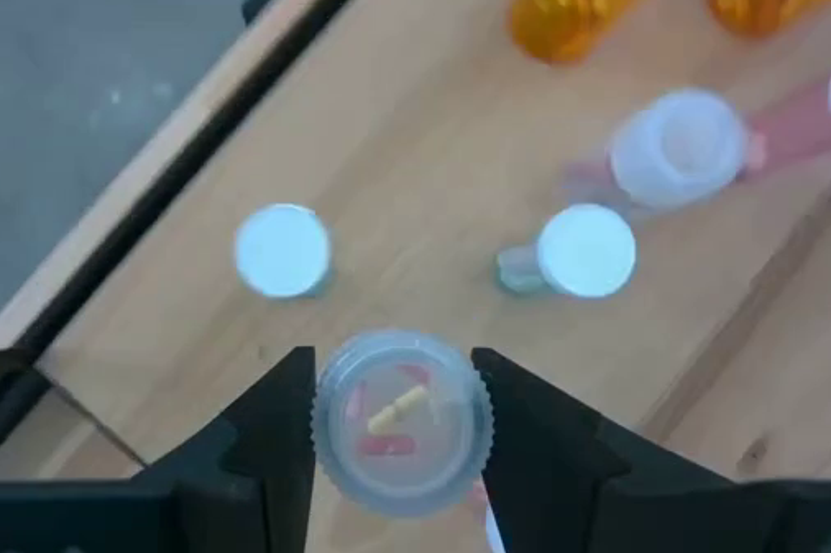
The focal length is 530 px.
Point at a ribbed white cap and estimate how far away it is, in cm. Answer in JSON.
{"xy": [679, 145], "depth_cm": 15.0}
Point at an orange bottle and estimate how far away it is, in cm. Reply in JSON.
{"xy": [756, 4], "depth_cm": 20.4}
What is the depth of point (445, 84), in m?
0.213
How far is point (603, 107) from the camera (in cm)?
21.4
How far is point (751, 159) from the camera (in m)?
0.213
